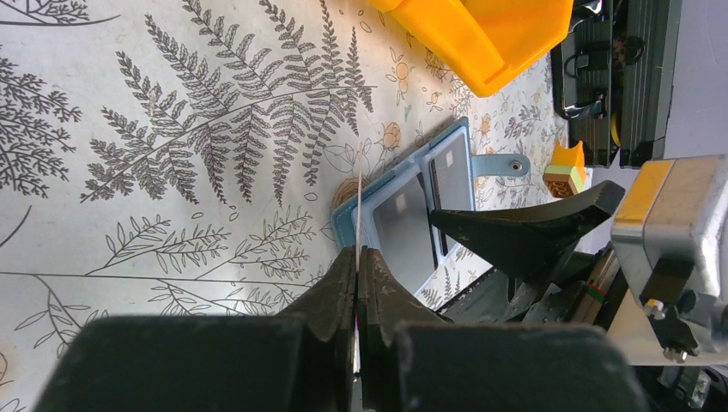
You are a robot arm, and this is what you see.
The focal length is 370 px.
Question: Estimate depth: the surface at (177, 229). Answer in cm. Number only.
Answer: 15.3

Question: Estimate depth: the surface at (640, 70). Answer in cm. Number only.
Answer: 44.9

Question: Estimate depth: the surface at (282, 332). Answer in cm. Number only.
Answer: 3.2

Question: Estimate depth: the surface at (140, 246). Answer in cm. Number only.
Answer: 14.4

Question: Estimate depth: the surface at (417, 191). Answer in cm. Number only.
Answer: 25.4

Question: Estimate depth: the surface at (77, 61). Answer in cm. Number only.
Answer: 12.2

